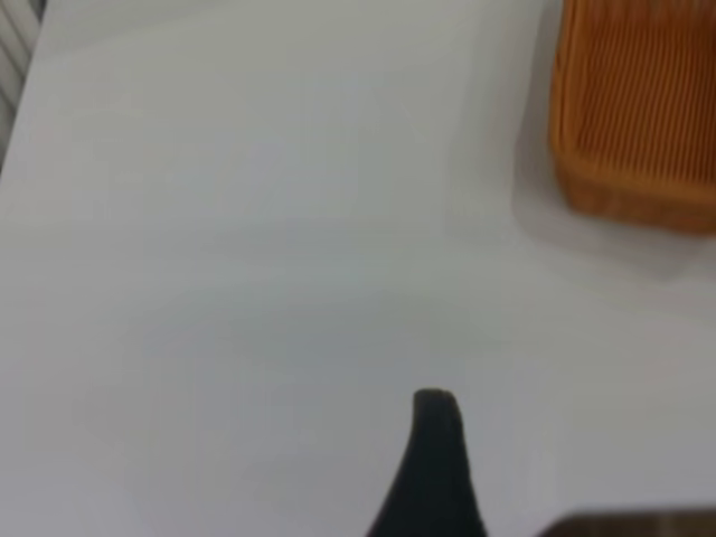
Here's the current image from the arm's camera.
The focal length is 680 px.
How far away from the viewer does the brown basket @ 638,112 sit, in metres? 0.61 m
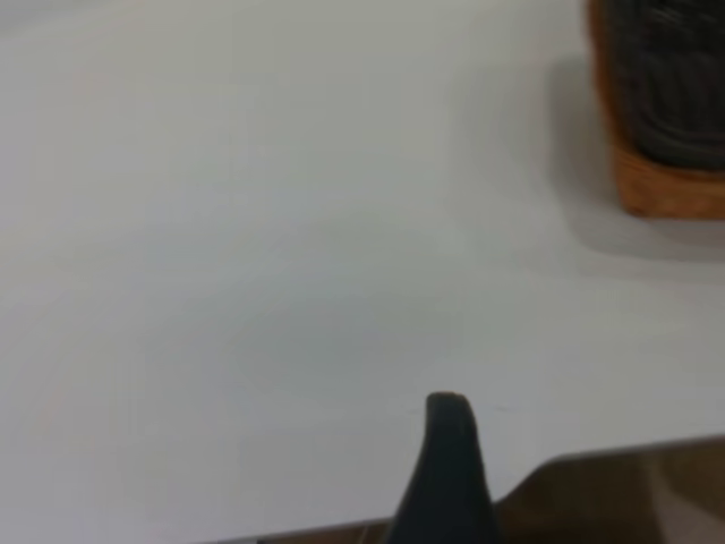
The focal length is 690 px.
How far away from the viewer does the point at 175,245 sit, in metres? 0.54 m
